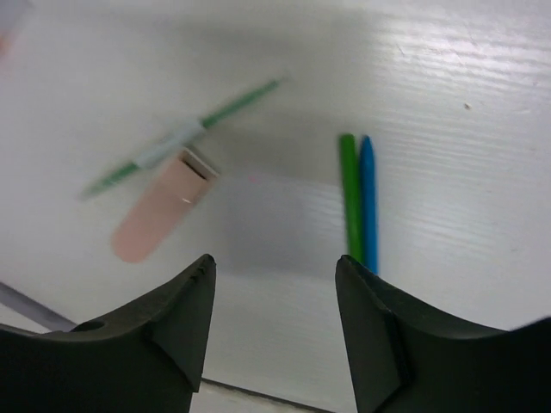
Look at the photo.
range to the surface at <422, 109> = 16.1 cm.
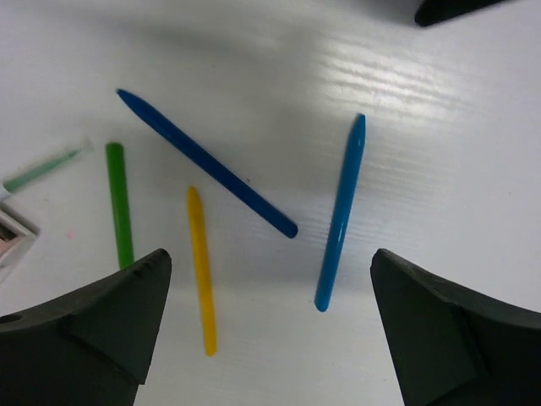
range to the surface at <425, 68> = 15.3 cm.
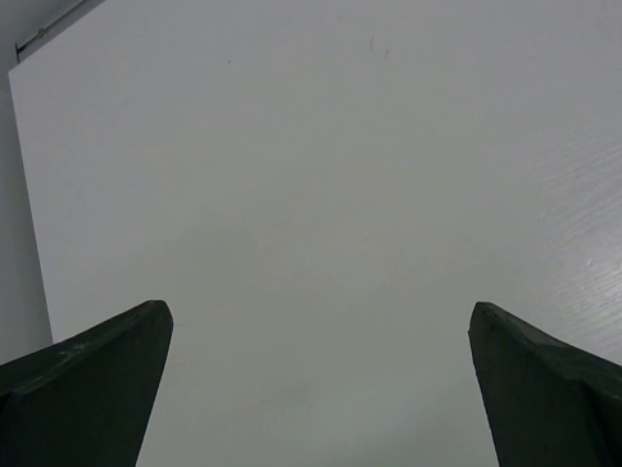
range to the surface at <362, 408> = 31.3 cm.
